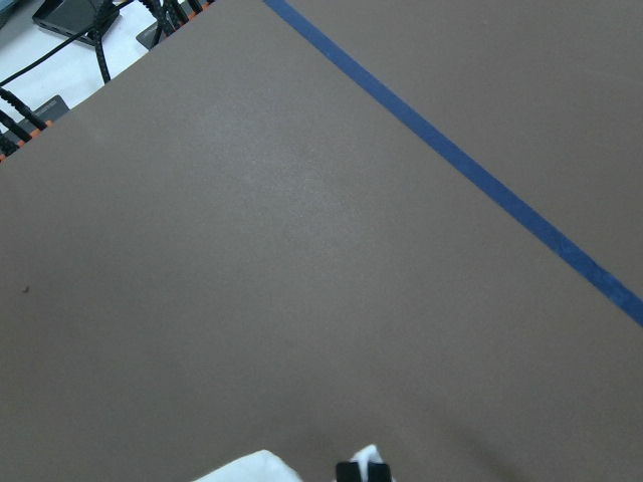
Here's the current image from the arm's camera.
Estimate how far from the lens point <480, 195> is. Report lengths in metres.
~0.239 m

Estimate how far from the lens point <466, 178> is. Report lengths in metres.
~0.243 m

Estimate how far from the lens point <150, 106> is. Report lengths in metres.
~0.279 m

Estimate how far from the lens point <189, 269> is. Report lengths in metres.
~0.242 m

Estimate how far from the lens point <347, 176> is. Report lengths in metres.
~0.250 m

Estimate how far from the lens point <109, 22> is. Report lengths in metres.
~0.424 m

